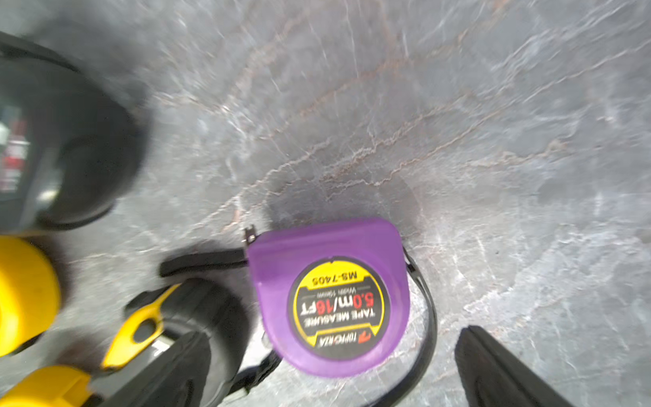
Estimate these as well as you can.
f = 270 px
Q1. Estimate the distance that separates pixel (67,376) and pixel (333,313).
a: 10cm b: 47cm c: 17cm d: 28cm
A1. c

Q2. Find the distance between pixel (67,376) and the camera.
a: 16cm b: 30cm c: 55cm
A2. a

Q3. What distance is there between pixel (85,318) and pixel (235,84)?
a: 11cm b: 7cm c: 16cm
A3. c

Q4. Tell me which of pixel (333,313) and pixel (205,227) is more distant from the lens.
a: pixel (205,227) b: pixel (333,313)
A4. a

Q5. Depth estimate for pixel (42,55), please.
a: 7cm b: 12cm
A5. b

